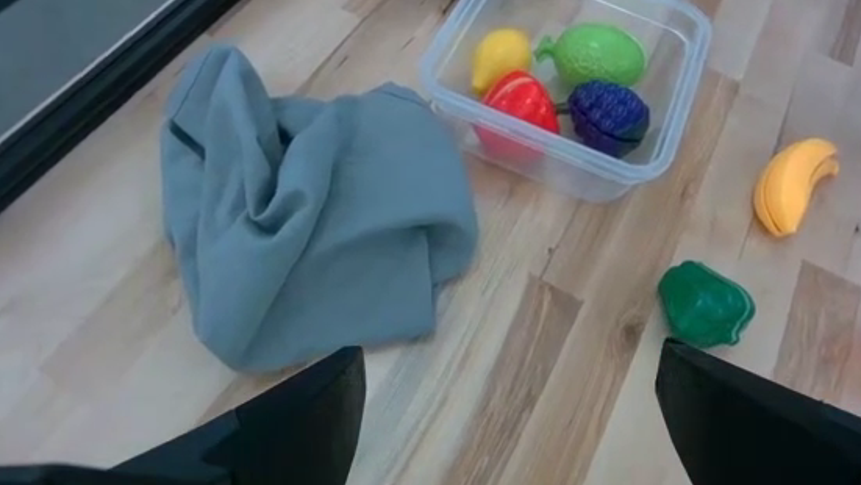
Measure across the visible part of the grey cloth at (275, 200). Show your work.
True span ~ 18.5 cm
Edge pixels: (167, 226), (462, 158)
Apparent span = sqrt((462 - 167)**2 + (226 - 158)**2) = 303 px
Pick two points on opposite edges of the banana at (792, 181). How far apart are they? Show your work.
True span ~ 3.6 cm
Edge pixels: (769, 165), (811, 195)
Apparent span = sqrt((811 - 769)**2 + (195 - 165)**2) = 52 px
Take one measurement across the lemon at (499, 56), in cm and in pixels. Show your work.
True span ~ 4.7 cm
Edge pixels: (472, 71), (528, 41)
Apparent span = sqrt((528 - 472)**2 + (71 - 41)**2) = 64 px
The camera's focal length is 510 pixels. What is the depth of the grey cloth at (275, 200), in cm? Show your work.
Depth = focal length * true span / apparent span = 510 * 18.5 / 303 = 31.1 cm
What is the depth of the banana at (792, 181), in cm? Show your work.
Depth = focal length * true span / apparent span = 510 * 3.6 / 52 = 35.3 cm
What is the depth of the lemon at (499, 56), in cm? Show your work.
Depth = focal length * true span / apparent span = 510 * 4.7 / 64 = 37.5 cm
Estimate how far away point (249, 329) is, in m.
0.265
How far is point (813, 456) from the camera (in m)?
0.064
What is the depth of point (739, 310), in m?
0.304
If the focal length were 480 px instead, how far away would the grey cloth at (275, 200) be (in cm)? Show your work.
Depth = focal length * true span / apparent span = 480 * 18.5 / 303 = 29.3 cm
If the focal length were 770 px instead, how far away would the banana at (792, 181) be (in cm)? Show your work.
Depth = focal length * true span / apparent span = 770 * 3.6 / 52 = 53.3 cm
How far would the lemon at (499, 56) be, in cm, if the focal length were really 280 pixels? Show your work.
Depth = focal length * true span / apparent span = 280 * 4.7 / 64 = 20.6 cm
